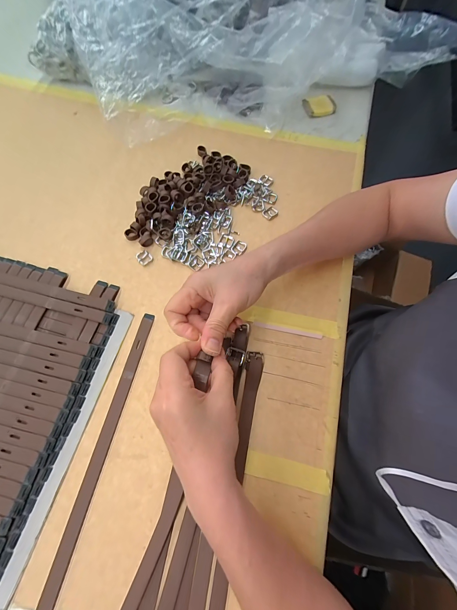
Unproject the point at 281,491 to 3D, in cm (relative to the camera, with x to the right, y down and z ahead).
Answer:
(5.8, 20.5, 29.3)

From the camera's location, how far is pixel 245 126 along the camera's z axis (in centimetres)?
49.2

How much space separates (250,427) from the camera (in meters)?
0.316

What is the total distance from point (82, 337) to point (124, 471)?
6.61 inches

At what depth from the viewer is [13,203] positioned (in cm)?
42.1

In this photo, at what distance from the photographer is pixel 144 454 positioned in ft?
1.005

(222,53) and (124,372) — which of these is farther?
(222,53)

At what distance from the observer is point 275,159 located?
1.549 ft

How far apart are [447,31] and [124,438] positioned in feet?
2.440

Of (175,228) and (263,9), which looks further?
(263,9)

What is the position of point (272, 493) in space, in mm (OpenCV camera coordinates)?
(48, 207, 292)

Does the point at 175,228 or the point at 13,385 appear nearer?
the point at 13,385

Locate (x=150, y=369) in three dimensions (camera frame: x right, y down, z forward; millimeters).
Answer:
(-100, 83, 343)

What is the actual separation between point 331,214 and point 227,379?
0.240 meters

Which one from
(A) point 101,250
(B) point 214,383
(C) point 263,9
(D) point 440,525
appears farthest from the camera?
(C) point 263,9

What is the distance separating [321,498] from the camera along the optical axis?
28.9 cm

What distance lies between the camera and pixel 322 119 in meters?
0.501

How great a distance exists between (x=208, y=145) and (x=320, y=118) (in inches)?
8.70

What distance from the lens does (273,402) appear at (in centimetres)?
32.7

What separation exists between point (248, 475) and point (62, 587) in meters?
0.211

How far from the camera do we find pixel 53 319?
353 millimetres

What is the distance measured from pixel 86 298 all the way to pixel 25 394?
0.436 feet

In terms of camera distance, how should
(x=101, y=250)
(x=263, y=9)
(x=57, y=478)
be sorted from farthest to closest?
(x=263, y=9) > (x=101, y=250) > (x=57, y=478)
